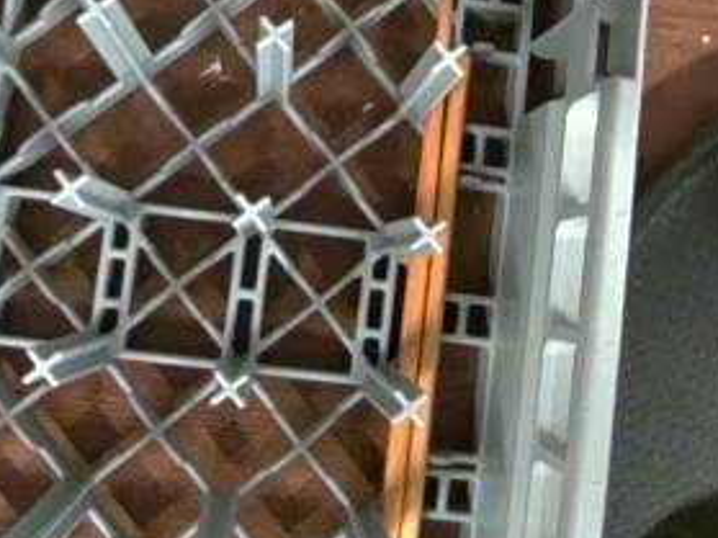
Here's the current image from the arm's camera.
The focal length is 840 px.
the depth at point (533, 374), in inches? 11.3 inches
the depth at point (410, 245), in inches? 12.1 inches
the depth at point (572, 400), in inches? 10.1 inches
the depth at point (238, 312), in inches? 12.8 inches
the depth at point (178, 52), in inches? 12.8 inches
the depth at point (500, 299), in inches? 12.6 inches
